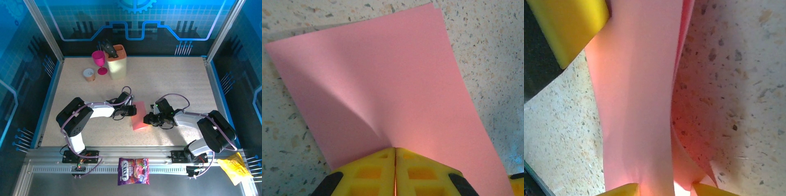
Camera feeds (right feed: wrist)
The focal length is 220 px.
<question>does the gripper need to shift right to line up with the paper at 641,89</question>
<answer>No</answer>
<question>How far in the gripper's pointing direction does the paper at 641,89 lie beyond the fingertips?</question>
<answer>About 3.3 centimeters</answer>
